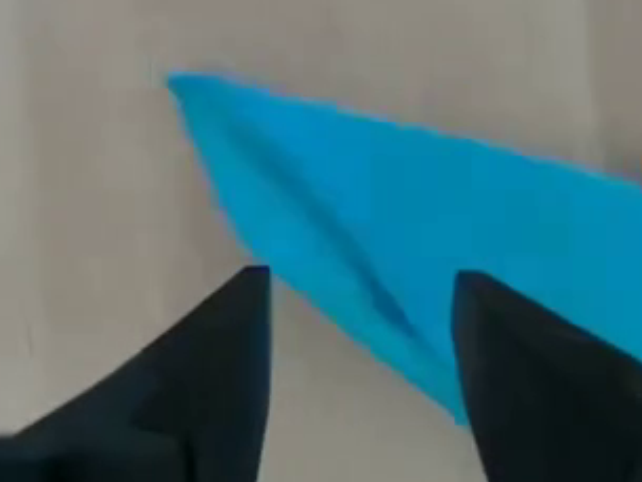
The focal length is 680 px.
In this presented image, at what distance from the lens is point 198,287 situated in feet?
0.755

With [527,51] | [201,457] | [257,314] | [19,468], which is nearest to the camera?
[19,468]

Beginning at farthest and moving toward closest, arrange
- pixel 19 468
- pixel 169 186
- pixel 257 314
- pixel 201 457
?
pixel 169 186 → pixel 257 314 → pixel 201 457 → pixel 19 468

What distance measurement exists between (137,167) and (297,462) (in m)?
0.112

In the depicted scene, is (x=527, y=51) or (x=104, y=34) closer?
(x=527, y=51)

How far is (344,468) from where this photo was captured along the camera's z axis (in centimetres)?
22.2

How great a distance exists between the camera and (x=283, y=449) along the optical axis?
228mm

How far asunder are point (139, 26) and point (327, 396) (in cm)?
13.9

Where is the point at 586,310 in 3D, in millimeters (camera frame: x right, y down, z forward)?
(72, 19, 191)

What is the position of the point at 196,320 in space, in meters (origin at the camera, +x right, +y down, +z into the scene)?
(-0.016, 0.010, 0.085)

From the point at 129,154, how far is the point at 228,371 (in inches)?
6.79

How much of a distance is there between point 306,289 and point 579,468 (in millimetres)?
150

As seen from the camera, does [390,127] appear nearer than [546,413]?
No

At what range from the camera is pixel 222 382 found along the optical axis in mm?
74

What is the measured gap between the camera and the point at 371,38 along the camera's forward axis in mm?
206

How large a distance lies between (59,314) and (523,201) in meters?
0.166

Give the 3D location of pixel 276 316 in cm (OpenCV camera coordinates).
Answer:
(-1.5, 2.4, 22.4)

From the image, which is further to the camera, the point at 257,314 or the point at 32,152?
the point at 32,152

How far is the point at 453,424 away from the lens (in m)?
0.211

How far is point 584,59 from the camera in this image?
19.0cm

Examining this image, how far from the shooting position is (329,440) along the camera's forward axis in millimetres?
223

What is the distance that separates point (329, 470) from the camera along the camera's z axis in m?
0.224

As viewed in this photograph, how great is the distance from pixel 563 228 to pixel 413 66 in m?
0.064
